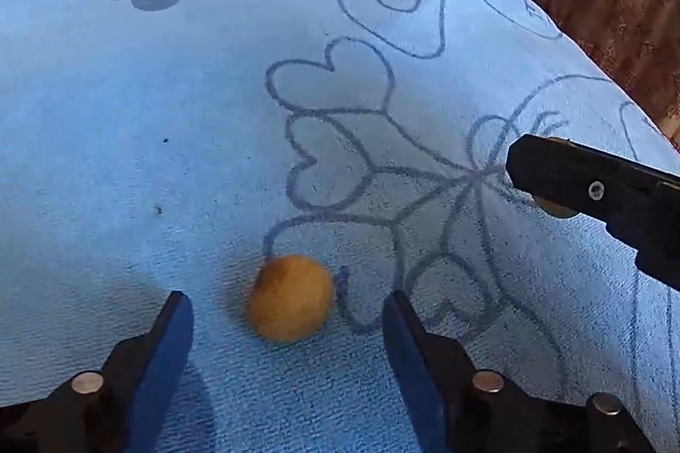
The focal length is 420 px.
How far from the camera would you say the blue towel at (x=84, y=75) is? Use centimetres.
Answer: 19.8
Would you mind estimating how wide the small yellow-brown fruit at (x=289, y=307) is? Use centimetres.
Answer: 2.5
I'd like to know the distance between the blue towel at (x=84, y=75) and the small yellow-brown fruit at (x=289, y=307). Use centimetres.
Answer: 16.3
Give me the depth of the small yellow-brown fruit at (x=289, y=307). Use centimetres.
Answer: 11.8
